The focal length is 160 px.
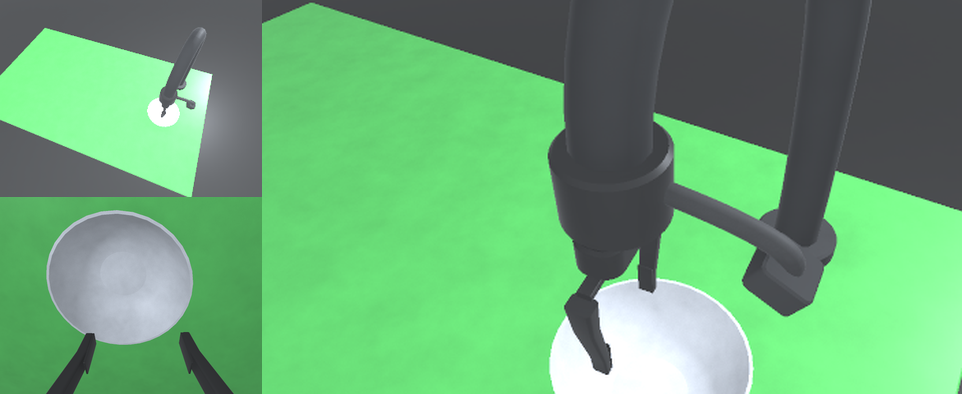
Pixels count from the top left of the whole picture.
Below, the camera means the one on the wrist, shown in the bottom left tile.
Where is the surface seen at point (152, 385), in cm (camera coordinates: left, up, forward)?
(-5.3, -21.6, 37.7)

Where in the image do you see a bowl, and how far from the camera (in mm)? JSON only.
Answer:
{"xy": [119, 277], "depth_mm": 244}

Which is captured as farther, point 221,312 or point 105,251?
point 221,312

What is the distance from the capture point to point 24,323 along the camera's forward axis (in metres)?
0.30

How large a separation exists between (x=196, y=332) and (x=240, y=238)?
169 millimetres

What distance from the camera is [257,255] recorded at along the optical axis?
0.22 meters

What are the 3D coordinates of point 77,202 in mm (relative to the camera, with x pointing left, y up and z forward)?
(68, 119, 202)

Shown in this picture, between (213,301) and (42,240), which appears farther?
(213,301)

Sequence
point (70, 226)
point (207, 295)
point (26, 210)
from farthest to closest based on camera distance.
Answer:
point (207, 295) → point (26, 210) → point (70, 226)

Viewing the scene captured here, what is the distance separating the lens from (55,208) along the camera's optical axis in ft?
0.68

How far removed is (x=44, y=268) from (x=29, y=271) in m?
0.03

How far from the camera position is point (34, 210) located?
0.21 metres

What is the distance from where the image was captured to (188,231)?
0.695 ft

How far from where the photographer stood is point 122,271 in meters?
0.24

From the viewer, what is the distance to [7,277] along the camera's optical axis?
0.26 m

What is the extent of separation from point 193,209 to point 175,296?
11.4 centimetres

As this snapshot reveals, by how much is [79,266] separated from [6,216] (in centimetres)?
11.8

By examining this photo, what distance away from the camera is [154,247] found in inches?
8.08
